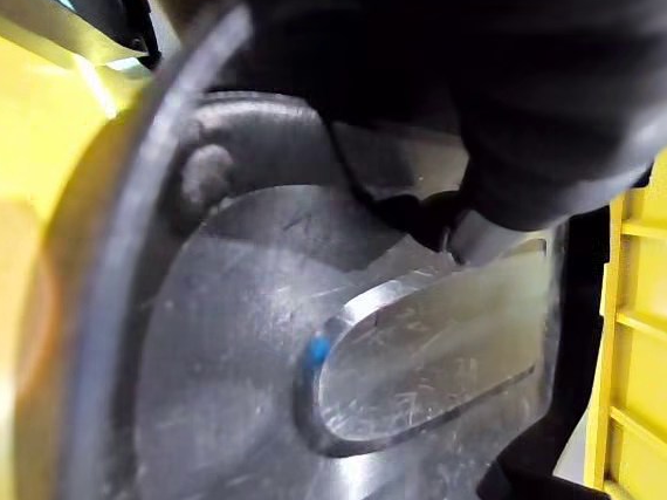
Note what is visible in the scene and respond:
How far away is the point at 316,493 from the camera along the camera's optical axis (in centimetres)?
9.3

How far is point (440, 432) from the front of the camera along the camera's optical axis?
125mm

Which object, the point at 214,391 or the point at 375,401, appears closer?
the point at 214,391

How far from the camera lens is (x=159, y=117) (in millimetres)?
59

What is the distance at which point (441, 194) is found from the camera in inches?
3.93

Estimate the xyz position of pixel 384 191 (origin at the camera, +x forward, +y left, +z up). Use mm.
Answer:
(95, -13, 15)

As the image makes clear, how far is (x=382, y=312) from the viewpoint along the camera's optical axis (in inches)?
4.00

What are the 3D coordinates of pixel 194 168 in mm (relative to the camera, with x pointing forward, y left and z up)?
(67, 25, 14)

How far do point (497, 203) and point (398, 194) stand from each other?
3.4 centimetres

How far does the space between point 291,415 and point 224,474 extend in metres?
0.019

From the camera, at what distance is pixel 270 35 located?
63mm

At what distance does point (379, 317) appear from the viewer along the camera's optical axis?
0.102 m

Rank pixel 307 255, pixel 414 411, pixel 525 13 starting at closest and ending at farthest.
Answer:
pixel 525 13 → pixel 307 255 → pixel 414 411

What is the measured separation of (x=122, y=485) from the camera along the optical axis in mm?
60

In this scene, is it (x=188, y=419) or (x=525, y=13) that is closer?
(x=525, y=13)

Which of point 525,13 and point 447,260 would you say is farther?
point 447,260

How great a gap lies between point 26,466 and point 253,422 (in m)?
0.039

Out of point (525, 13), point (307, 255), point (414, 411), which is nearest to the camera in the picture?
point (525, 13)

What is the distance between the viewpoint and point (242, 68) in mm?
67

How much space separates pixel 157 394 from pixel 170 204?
35 mm

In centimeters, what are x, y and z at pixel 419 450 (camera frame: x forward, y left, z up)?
(11.7, -2.9, -6.7)

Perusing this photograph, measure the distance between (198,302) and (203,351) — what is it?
1.0cm

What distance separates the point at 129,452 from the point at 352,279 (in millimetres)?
59
